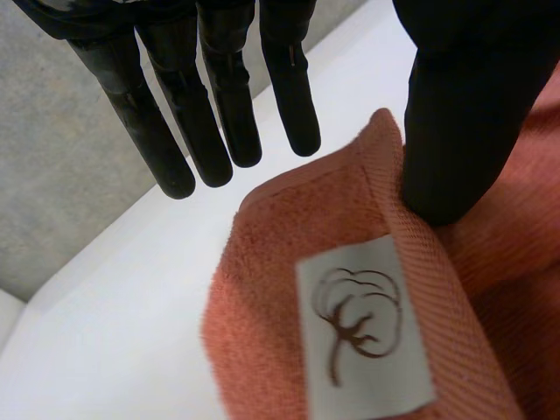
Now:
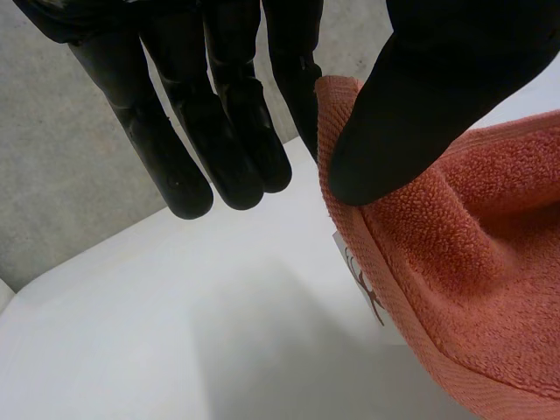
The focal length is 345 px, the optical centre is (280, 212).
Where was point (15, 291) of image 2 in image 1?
[25, 302]
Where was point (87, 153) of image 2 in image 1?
[56, 140]
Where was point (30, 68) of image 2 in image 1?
out of view
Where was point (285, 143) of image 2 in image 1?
hidden
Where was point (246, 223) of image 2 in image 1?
[240, 180]
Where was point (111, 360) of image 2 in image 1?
[101, 377]
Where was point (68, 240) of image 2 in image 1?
[65, 238]
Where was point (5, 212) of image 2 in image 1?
out of view
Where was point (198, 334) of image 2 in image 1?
[192, 333]
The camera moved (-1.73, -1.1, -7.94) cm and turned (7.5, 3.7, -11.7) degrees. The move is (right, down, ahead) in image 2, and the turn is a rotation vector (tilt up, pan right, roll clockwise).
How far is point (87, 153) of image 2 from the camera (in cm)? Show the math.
Same point in image 1: (56, 140)
Lens distortion: small
With the camera's turn undone = (56, 140) rotated by (-7.5, -3.7, 11.7) degrees = (45, 137)
Shift in x = 45 - 87 = -42 px
Pixels from centre = 45 - 280 = -235 px
Depth = (focal length * move right - pixels from centre * move ahead) / shift = (345 * (-1.73) - (-235) * (-7.94)) / (-42) = (-596.85 - 1865.9) / (-42) = -2462.75 / (-42) = 58.6 cm
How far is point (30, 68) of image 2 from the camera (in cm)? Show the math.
Same point in image 1: out of view, so can't triangulate
Depth by eye: about 52.1 cm
